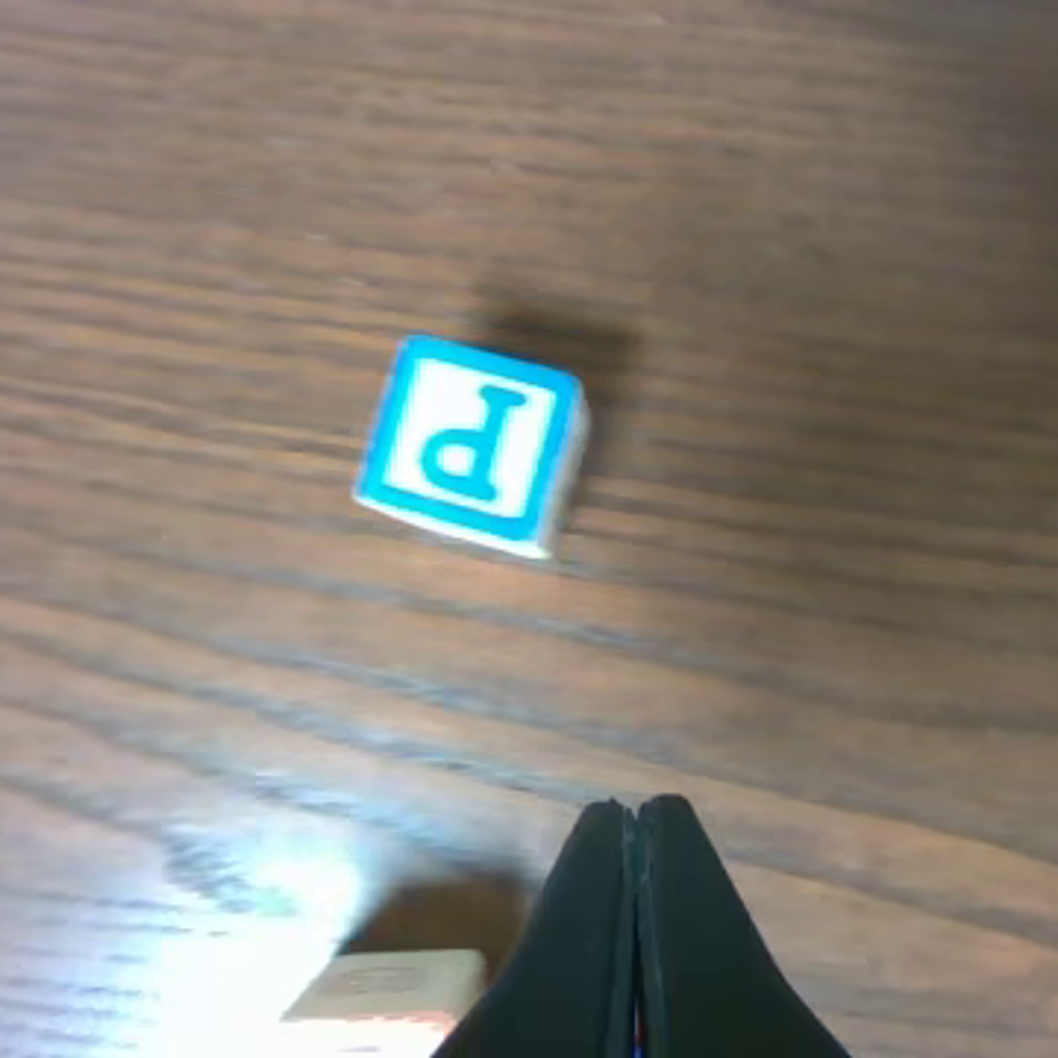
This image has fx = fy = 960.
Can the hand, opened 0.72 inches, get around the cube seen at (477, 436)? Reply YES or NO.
NO

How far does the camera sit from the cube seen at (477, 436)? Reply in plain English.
The cube seen at (477, 436) lies at roughly 6.1 inches from the camera.

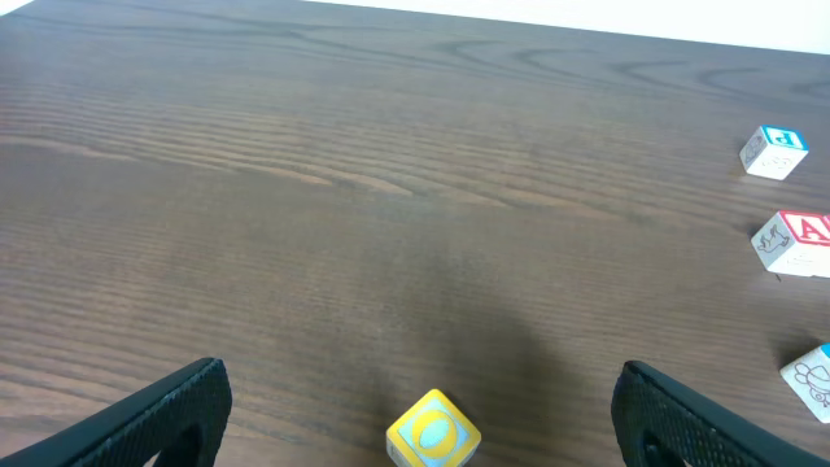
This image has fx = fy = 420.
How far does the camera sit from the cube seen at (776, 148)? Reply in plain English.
The cube seen at (776, 148) lies at roughly 13.2 inches from the camera.

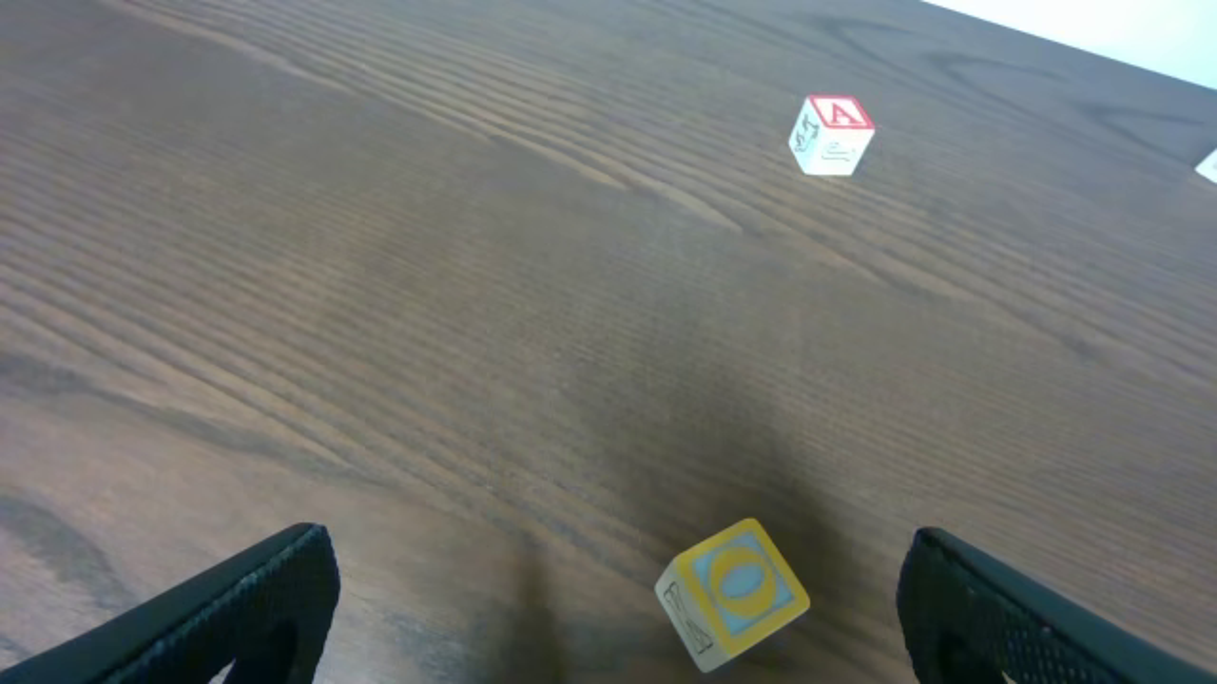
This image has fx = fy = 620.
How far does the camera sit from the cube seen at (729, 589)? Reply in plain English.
The cube seen at (729, 589) lies at roughly 6.7 inches from the camera.

